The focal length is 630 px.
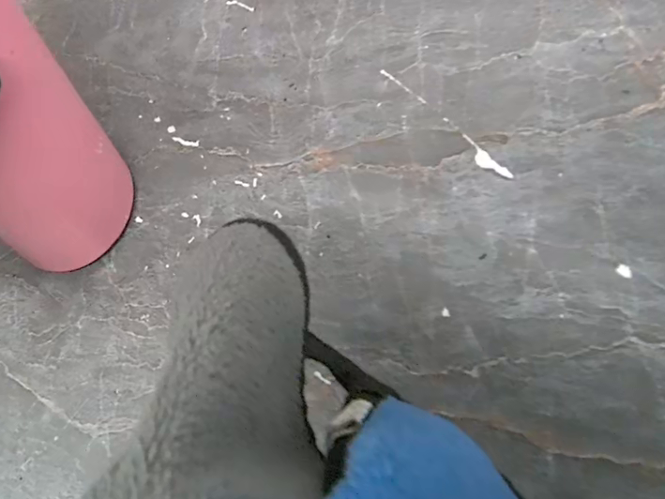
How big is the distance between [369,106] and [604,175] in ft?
0.286

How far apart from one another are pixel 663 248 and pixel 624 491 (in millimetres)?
78

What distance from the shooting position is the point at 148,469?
8.6 centimetres

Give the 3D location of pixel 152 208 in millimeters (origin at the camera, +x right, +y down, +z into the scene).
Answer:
(-81, -17, 278)

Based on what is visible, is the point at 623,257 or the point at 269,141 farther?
the point at 269,141

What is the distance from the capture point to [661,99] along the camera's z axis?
28.3 cm

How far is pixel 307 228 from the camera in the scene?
271 millimetres

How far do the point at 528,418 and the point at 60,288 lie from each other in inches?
7.36

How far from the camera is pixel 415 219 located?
0.271 m

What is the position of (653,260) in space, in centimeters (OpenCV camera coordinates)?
(10.2, 0.3, 26.2)

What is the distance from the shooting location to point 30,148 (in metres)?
0.198

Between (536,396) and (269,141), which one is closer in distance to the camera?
(536,396)

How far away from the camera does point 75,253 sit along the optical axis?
25.4 cm

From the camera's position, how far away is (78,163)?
0.224 meters

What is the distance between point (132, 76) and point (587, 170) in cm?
19.7

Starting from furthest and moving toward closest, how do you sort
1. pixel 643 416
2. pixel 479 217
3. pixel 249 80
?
pixel 249 80 → pixel 479 217 → pixel 643 416

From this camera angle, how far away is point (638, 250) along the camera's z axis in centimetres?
26.3

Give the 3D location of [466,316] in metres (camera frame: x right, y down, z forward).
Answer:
(0.044, 0.022, 0.258)

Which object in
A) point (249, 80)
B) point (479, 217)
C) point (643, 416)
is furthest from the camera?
point (249, 80)

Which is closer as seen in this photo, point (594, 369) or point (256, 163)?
point (594, 369)

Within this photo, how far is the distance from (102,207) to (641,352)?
0.195 m

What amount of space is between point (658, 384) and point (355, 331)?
0.093 m

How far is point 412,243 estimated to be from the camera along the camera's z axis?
26.8 centimetres
